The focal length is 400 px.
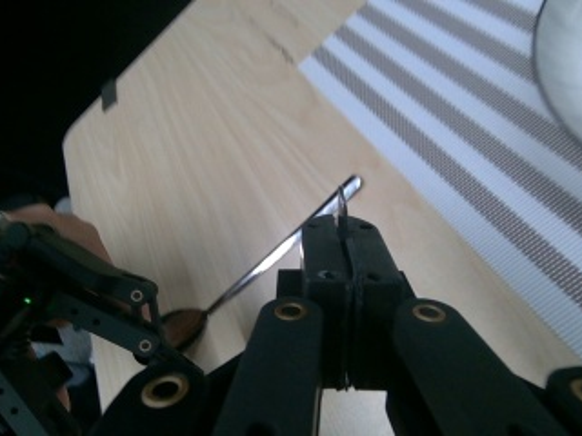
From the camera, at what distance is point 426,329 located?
0.067 meters

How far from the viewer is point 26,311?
0.163 m

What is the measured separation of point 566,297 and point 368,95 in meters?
0.165

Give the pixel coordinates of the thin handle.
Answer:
(295, 237)

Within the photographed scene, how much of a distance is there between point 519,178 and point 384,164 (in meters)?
0.073

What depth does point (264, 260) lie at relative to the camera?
25.6 cm

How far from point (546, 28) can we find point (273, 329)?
7.90 inches

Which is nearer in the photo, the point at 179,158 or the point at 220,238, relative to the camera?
the point at 220,238

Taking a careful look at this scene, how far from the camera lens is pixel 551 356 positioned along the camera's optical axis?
0.529 ft

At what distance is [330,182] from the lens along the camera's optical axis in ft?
0.829

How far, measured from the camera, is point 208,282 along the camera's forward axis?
10.79 inches

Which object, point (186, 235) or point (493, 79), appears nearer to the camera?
point (493, 79)

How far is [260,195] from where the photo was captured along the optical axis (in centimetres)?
28.0

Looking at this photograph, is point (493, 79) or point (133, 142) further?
point (133, 142)

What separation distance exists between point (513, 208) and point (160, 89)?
1.137ft

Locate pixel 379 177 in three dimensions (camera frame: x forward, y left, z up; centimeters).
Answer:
(23.6, -5.3, 2.4)

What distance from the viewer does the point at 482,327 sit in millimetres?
178

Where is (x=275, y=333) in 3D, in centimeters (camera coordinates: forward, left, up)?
(6.6, 0.3, -1.9)
